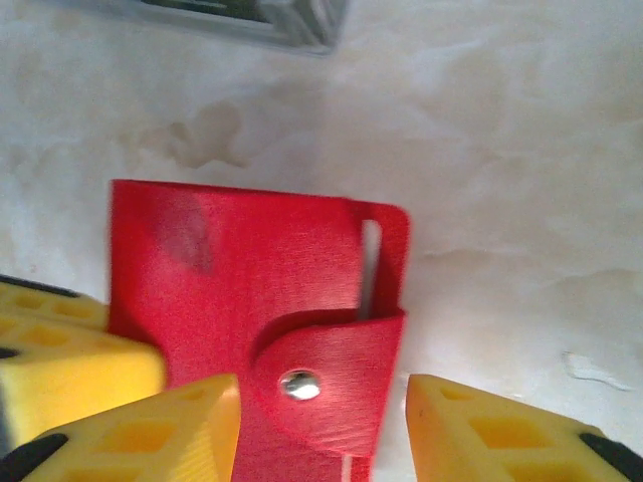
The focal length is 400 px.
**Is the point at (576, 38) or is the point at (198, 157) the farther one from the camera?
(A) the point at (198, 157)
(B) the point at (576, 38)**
A

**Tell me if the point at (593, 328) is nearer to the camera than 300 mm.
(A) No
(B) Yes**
B

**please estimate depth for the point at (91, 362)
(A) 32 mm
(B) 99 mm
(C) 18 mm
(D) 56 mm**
B

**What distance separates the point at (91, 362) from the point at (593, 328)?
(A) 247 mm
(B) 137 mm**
B

